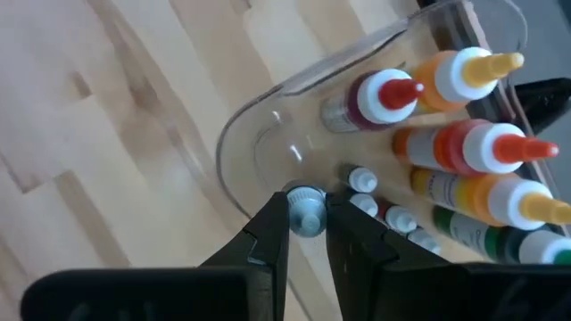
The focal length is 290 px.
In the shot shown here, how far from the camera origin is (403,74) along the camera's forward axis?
14.6cm

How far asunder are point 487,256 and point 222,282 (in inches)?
8.85

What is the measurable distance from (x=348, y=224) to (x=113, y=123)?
8.79 inches

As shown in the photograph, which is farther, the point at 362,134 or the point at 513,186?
the point at 362,134

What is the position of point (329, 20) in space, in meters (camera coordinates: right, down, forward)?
(0.038, -0.117, 0.242)

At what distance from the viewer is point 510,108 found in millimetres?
238

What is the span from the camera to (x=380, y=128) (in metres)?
0.173

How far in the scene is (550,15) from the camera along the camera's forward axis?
259 millimetres

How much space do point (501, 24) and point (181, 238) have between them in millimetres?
335

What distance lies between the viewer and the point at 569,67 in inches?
10.36

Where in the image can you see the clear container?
(268, 134)

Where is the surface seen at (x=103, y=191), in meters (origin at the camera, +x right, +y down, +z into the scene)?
(-0.148, 0.025, 0.236)

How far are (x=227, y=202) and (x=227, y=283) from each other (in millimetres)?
215

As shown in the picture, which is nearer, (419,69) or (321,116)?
(419,69)

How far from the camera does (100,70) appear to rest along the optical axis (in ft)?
0.754

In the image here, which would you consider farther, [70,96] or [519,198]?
[70,96]

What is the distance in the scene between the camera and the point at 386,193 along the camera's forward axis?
0.256 metres

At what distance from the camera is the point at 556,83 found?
23.5 centimetres
